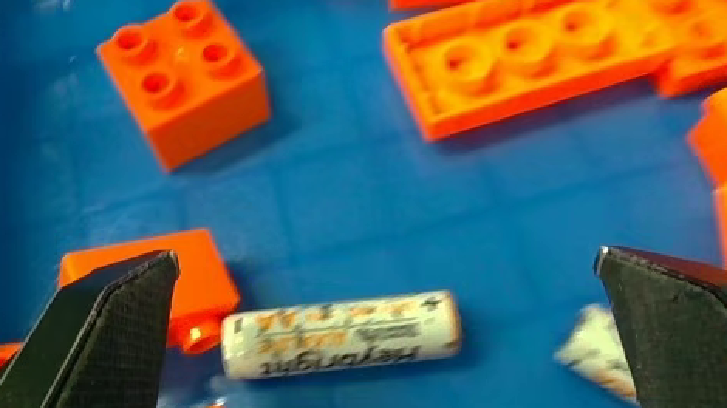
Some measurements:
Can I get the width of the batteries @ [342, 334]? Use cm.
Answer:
Close to 1.4 centimeters.
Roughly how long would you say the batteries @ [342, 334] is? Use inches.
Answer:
close to 2.0 inches
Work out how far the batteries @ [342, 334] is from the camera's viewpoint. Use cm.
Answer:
Depth: 13.0 centimeters.
